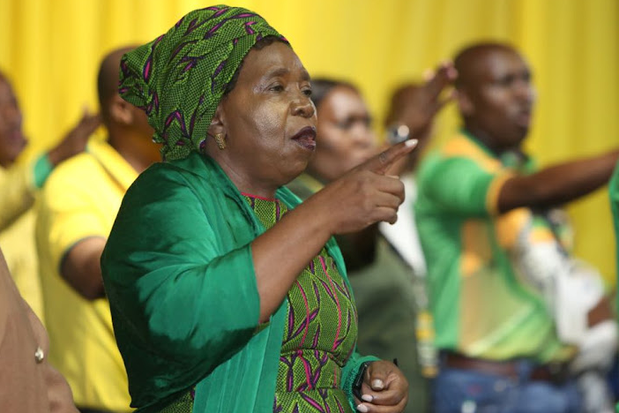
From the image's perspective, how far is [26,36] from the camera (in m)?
10.8

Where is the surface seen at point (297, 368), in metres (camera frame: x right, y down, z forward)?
(-0.02, 0.27, 3.74)

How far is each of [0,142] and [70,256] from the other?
286 cm

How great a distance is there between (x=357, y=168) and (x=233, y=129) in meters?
0.36

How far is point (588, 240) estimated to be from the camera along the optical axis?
12.9 m

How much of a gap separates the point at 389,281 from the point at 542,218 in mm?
1037

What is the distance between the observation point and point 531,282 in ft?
25.5

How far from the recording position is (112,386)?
588cm

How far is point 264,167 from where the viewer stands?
12.8 feet

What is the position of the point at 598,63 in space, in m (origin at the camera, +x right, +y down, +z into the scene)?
(1.68, -0.83, 13.12)

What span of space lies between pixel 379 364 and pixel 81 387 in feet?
6.71

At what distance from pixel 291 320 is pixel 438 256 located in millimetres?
4379

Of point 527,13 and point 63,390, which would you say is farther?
point 527,13

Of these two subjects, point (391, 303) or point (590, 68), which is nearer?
point (391, 303)

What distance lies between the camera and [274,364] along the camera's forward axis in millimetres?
3624

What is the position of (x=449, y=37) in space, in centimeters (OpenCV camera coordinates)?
(79, -96, 1279)

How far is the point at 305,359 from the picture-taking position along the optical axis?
12.4 ft

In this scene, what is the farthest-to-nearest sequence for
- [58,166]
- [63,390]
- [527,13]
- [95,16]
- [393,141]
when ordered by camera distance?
[527,13] → [95,16] → [393,141] → [58,166] → [63,390]

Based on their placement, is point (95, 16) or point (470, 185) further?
point (95, 16)

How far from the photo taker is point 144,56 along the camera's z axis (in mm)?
3945

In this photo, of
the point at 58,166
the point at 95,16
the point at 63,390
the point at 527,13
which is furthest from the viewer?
the point at 527,13

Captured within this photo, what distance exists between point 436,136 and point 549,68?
953 mm

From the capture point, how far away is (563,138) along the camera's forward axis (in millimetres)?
13032
